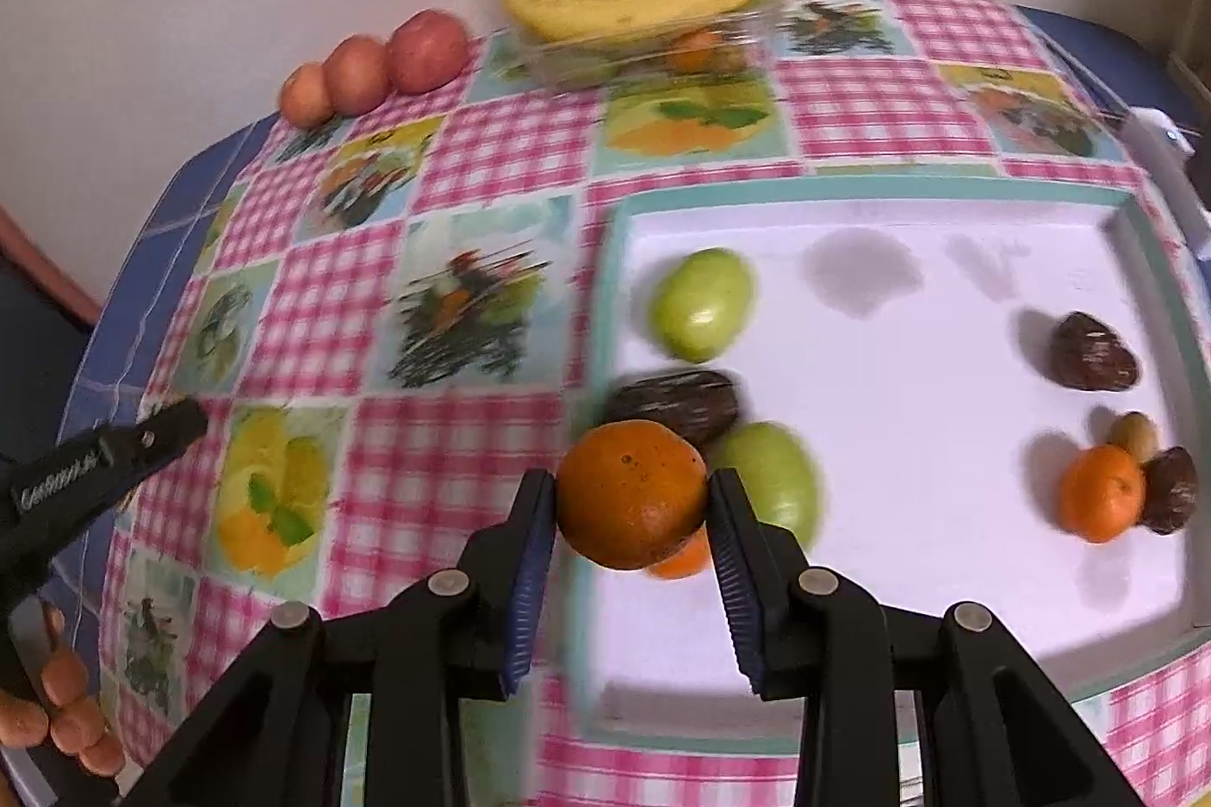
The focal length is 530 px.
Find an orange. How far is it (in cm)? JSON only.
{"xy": [632, 494], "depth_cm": 10.5}
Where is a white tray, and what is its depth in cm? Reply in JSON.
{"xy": [885, 187], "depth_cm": 22.1}
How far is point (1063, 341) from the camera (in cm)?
16.8
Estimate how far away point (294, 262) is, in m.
0.336
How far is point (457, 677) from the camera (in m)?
0.062
